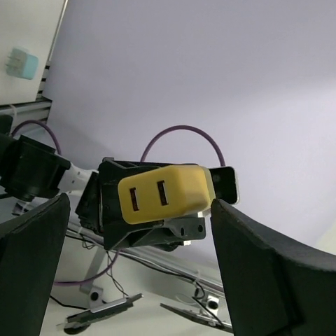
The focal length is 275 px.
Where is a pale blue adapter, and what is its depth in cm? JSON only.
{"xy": [20, 63], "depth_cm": 44.3}
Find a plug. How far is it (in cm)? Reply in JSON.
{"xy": [165, 193], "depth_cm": 13.6}
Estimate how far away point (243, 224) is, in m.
0.10
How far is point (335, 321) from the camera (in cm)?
5.4
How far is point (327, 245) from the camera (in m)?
0.81
